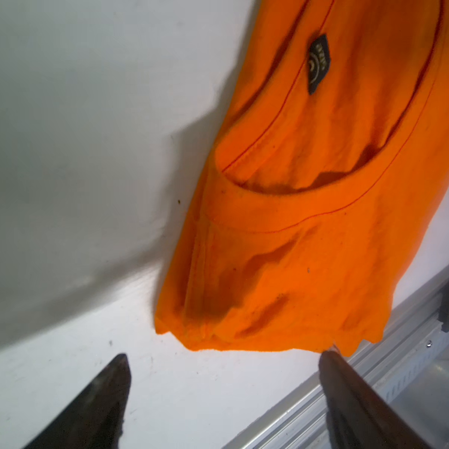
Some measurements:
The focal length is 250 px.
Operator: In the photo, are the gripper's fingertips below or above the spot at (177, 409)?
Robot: The gripper's fingertips appear above the spot at (177, 409) in the photo.
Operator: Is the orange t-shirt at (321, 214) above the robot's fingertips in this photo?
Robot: Yes.
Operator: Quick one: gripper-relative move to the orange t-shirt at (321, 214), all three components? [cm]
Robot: Go 5.1 centimetres to the right, 2.9 centimetres up and 6.2 centimetres forward.
